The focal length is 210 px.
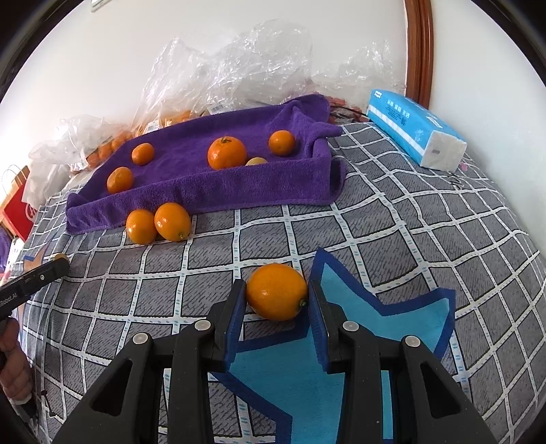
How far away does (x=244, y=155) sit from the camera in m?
0.21

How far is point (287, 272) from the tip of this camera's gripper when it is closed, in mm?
26

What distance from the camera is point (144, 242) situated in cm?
16.3

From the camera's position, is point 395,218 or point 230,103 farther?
point 230,103

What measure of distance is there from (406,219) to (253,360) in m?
0.16

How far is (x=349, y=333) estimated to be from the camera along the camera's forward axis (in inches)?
2.69

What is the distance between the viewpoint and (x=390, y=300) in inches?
4.49

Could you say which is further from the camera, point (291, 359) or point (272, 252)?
point (272, 252)

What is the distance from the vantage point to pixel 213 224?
18.0cm

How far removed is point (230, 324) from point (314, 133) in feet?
0.64

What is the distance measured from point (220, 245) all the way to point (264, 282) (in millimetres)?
68

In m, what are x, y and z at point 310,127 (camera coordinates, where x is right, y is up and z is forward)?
(0.037, 0.118, 0.213)

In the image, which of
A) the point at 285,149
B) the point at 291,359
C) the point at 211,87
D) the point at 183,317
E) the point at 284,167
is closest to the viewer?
the point at 291,359

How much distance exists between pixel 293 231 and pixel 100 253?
20.2cm

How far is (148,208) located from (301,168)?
0.15 meters

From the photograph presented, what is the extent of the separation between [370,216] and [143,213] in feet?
0.64

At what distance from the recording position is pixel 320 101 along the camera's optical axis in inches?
11.71

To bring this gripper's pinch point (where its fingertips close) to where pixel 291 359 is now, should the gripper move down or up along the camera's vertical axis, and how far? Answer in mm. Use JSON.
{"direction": "down", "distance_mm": 30}

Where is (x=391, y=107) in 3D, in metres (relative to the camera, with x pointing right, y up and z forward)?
(0.164, 0.179, 0.229)

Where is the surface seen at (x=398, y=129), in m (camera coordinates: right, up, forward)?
(0.166, 0.142, 0.229)

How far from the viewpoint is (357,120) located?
1.059 feet

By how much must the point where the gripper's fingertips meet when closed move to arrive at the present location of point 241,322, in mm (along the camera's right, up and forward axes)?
(-18, -7, -35)

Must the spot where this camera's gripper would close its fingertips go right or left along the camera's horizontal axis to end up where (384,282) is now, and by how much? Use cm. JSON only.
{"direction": "right", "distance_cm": 7.0}

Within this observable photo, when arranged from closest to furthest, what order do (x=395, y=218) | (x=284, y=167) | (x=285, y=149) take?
(x=395, y=218), (x=284, y=167), (x=285, y=149)

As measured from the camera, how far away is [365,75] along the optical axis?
319 millimetres

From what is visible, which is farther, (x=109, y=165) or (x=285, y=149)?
(x=109, y=165)

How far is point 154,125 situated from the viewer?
35.3cm
